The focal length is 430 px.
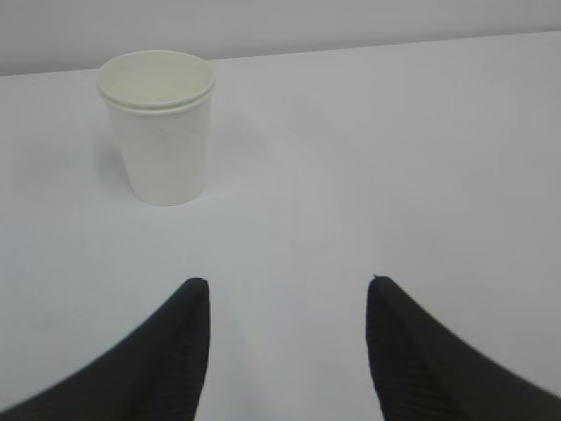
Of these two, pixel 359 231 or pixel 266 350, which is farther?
pixel 359 231

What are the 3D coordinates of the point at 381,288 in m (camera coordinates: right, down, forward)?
(0.025, 0.023, 0.108)

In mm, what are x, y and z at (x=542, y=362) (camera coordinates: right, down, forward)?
(144, 92, 239)

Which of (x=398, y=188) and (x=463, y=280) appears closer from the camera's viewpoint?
(x=463, y=280)

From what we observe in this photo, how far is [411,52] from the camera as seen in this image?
0.557m

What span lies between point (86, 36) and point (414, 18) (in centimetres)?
40.4

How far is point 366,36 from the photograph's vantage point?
1.866ft

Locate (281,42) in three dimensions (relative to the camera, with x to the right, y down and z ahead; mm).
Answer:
(1, -189, 534)

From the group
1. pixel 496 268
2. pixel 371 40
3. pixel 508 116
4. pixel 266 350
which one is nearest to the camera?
pixel 266 350

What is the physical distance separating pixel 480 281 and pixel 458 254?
0.92 inches

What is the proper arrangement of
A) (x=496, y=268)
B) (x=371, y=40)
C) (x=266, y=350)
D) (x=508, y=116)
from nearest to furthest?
(x=266, y=350) → (x=496, y=268) → (x=508, y=116) → (x=371, y=40)

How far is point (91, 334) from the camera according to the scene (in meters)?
0.228

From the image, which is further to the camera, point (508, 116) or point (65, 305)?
point (508, 116)

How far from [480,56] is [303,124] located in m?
0.307

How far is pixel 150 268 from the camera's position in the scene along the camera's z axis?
0.866 feet

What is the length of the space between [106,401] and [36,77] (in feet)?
1.460

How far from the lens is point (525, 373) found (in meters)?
0.233

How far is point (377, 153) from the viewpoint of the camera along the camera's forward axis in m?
0.381

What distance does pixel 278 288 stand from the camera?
261 millimetres

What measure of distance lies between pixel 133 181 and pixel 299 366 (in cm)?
16.8

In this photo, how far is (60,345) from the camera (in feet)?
0.731

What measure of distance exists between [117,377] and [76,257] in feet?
0.715

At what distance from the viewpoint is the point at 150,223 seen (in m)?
0.293
